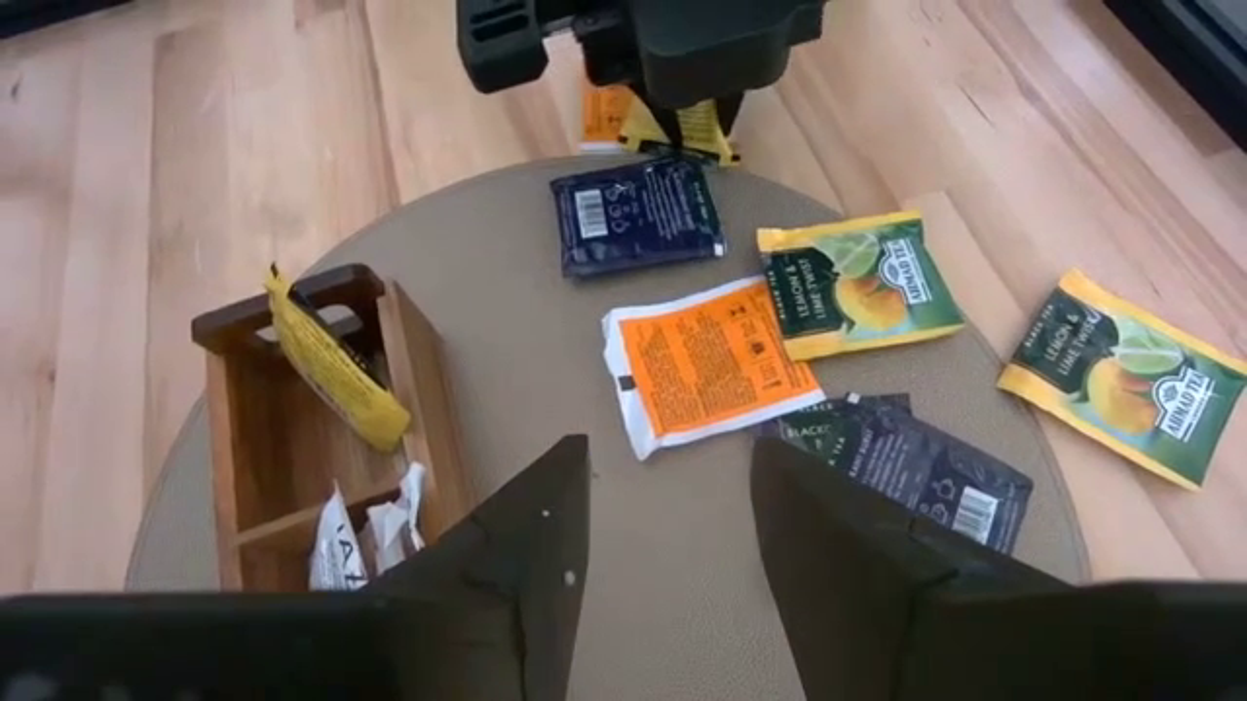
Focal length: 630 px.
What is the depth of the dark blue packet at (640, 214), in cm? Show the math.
True size ≈ 7.3 cm
Edge pixels: (559, 226), (712, 204)
Size in the image = sqrt((712 - 559)^2 + (226 - 204)^2) = 155 px
Depth = focal length * true size / size in the image = 630 * 7.3 / 155 = 29.7 cm
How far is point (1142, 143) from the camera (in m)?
0.297
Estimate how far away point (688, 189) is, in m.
0.303
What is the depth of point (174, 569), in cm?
26.1
